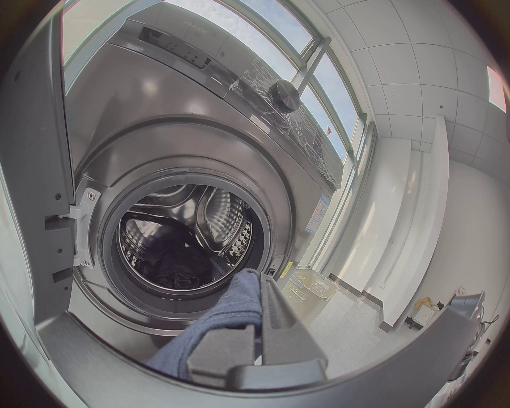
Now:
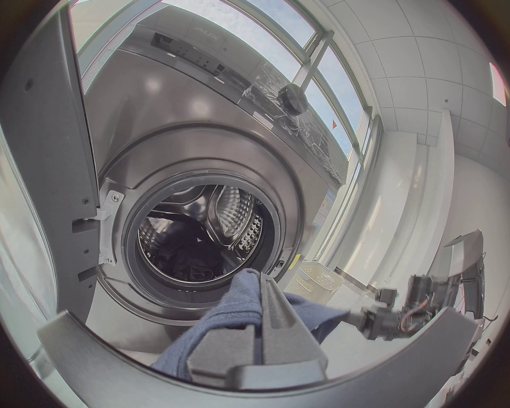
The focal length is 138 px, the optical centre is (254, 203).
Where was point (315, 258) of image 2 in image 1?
[308, 265]
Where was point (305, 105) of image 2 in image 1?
[298, 102]
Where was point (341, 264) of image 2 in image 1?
[335, 271]
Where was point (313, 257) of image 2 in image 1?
[306, 263]
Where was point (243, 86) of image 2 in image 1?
[231, 81]
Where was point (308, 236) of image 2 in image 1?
[301, 242]
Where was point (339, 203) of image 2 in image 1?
[333, 209]
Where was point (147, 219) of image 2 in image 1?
[133, 222]
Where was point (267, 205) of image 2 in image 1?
[256, 209]
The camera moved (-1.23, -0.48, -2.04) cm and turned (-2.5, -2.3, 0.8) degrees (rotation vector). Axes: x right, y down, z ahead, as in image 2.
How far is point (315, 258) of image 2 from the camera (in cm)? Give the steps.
In image 1: (308, 265)
Lens distortion: too large to triangulate
Estimated depth ~ 189.9 cm
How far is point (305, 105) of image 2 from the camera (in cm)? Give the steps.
In image 1: (298, 102)
Lens distortion: too large to triangulate
Estimated depth ~ 21.8 cm
